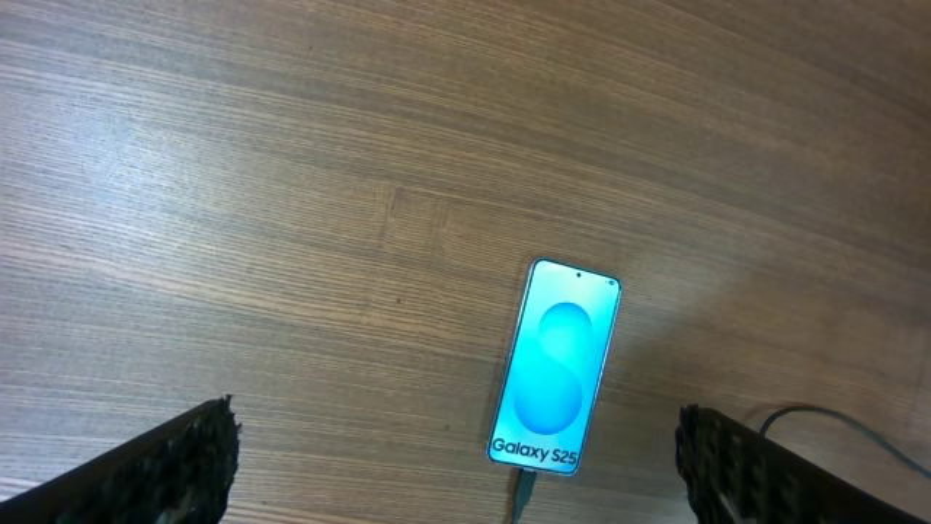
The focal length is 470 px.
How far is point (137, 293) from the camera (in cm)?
28.7
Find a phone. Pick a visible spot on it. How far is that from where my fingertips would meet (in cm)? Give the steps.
Where the fingertips would meet: pixel (461, 430), depth ≈ 9.5 cm
Phone: pixel (570, 304), depth ≈ 33.5 cm
Forward = object depth − fingertip depth = 33.5 − 9.5 = 24.0 cm
Right of the fingertips ≈ 7.5 cm
Down from the fingertips ≈ -0.4 cm
Distance = √(forward² + right² + down²) = √(24.0² + 7.5² + (-0.4)²) = 25.1 cm
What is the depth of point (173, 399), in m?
0.29
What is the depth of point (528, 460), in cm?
33.1
